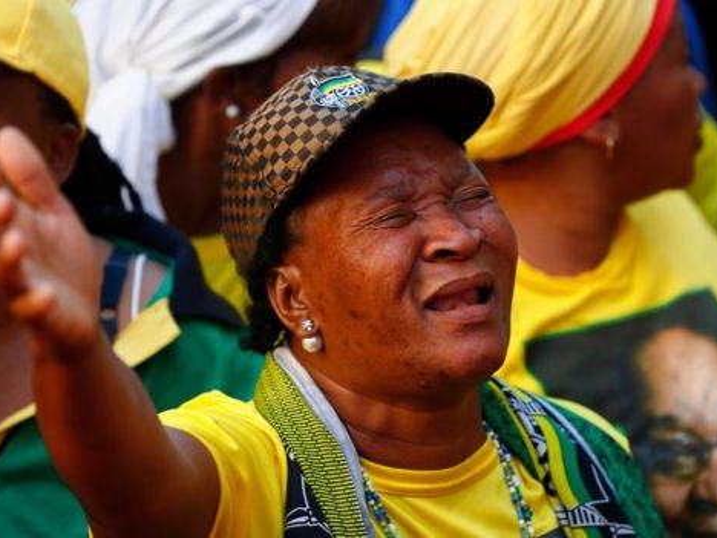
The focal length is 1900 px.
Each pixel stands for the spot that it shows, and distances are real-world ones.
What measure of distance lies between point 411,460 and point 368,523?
0.21 meters

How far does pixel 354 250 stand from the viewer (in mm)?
2962

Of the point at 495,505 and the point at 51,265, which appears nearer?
the point at 51,265

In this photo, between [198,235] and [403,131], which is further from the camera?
[198,235]

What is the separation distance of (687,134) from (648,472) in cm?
86

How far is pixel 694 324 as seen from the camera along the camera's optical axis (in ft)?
14.4

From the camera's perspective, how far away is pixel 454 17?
429 cm

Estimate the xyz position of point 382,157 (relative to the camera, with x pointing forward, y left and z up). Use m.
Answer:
(3.02, -0.04, 0.18)

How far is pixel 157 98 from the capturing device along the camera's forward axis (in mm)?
4742

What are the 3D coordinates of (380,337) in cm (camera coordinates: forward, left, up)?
(297, -3, -11)

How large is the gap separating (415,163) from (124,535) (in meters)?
0.84

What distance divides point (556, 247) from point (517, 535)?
1.42 meters

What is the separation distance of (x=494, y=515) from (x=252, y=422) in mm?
445

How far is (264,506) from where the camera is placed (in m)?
2.78

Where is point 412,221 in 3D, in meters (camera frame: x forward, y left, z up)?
(2.99, -0.09, 0.07)

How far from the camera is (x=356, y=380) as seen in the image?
9.93 feet

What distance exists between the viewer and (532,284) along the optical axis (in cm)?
427

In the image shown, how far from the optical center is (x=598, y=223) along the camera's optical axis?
4.43 metres

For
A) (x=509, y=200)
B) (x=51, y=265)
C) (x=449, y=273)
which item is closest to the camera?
(x=51, y=265)

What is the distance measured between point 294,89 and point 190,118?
1.88m

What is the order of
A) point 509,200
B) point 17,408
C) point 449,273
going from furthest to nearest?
point 509,200
point 17,408
point 449,273

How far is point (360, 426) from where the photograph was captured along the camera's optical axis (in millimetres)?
3032
